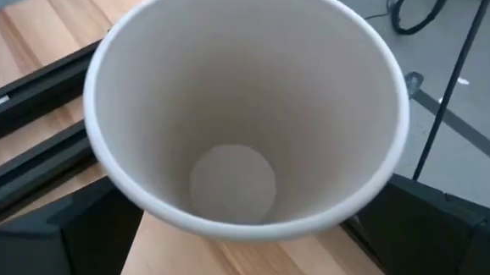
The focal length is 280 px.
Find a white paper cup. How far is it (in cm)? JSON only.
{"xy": [243, 98], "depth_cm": 11.8}
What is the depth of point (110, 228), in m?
0.077
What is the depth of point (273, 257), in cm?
14.9
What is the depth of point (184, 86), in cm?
10.4
